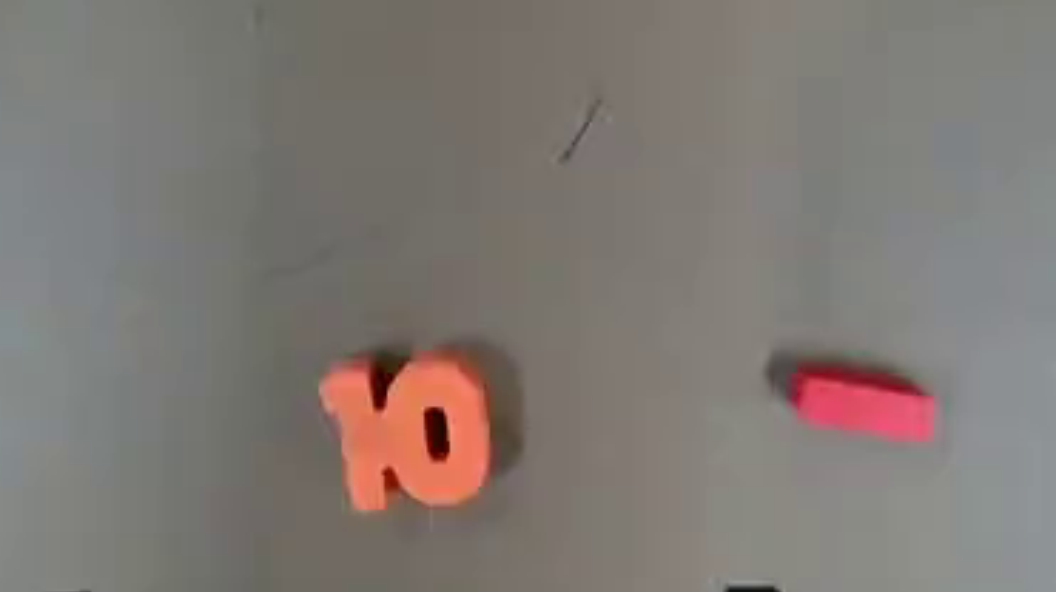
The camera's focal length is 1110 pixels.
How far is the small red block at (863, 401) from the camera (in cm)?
25.6
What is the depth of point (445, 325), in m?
0.280
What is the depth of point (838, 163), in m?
0.265
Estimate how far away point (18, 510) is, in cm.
29.8
